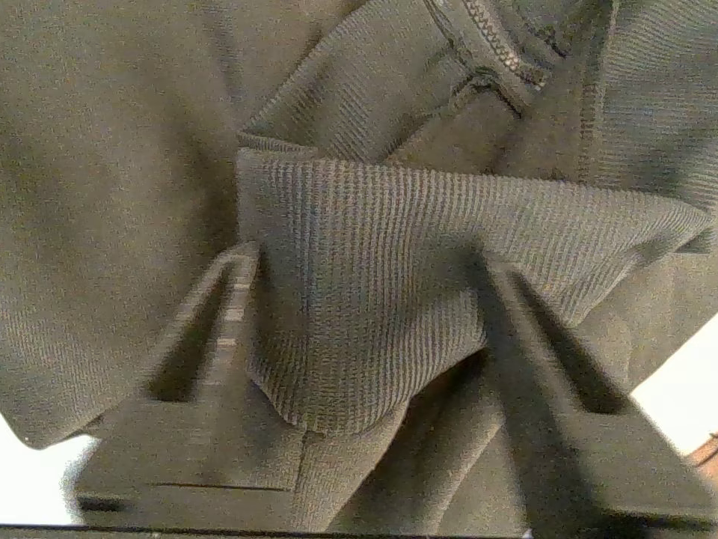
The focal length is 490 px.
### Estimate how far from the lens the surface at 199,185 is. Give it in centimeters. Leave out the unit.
16.0

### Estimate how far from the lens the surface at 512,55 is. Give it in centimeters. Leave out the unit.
19.8

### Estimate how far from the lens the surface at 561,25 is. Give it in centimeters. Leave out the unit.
20.6

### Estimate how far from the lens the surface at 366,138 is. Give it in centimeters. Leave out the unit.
17.7

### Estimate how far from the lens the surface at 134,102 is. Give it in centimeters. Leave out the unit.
15.2

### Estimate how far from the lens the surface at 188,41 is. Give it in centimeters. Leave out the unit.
16.1

